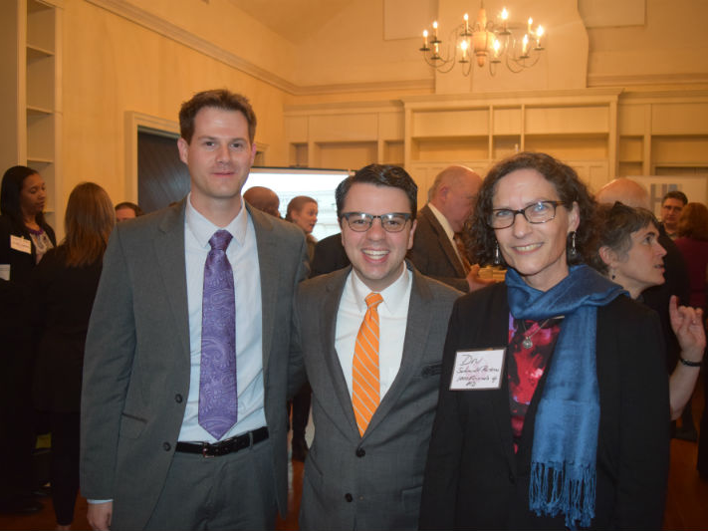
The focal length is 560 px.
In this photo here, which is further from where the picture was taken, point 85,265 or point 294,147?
point 294,147

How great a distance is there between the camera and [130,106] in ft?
18.1

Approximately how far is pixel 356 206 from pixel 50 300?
6.22 feet

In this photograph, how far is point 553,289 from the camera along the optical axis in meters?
1.41

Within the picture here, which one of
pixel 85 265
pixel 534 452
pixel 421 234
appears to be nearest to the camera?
pixel 534 452

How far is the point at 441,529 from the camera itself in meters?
1.39

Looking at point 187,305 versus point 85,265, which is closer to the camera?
point 187,305

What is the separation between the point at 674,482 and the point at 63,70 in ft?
18.2

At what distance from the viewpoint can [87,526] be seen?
2998 mm

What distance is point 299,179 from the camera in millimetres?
6593

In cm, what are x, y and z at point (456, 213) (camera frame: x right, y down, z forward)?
(66, -33, 364)

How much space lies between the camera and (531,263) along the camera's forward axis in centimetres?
143

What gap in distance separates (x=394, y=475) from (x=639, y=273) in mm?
1330

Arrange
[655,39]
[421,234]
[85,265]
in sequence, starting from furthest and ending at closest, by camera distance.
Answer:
[655,39] → [421,234] → [85,265]

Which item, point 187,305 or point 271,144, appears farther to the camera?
point 271,144

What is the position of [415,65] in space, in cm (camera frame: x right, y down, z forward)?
(94, -307, 865)

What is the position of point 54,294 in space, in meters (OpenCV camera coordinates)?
(-1.46, 0.14, 2.74)

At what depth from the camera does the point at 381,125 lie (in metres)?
8.62

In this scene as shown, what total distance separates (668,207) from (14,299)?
19.0 ft

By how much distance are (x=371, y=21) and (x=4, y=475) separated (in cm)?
793

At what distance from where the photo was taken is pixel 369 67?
888 cm

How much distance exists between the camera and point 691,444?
14.6 ft

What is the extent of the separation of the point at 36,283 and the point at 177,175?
3865 millimetres
